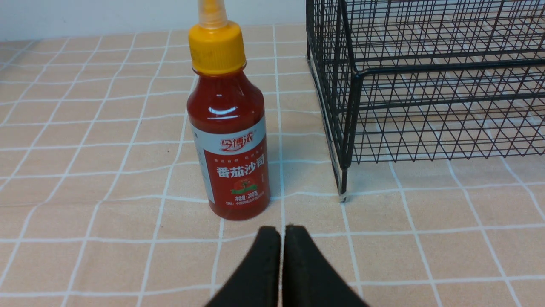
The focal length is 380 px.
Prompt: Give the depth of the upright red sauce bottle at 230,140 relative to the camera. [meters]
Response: about 0.246 meters

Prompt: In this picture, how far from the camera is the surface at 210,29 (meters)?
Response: about 0.218 meters

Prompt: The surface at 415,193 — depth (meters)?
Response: about 0.322 meters

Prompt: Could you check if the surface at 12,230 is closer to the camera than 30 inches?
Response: yep

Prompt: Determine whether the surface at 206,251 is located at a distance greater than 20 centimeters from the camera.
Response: yep

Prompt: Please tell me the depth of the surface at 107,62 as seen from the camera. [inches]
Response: about 19.7 inches

